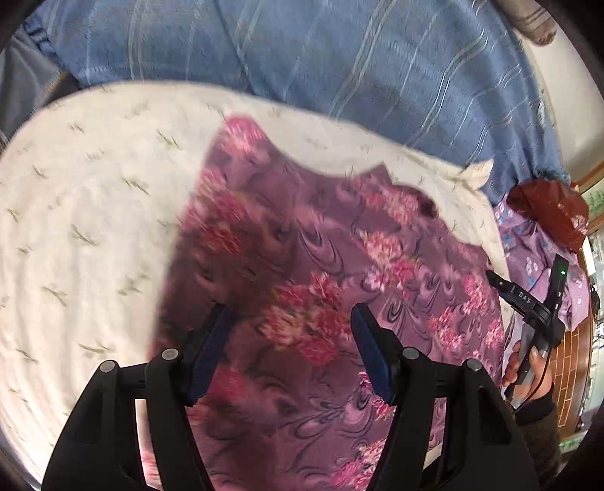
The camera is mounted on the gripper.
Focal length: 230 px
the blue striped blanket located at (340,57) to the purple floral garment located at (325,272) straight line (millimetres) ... 292
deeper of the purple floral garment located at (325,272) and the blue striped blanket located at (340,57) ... blue striped blanket
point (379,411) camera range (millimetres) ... 138
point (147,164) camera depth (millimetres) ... 177
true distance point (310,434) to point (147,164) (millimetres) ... 257
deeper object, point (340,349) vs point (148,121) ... point (148,121)
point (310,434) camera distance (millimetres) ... 115
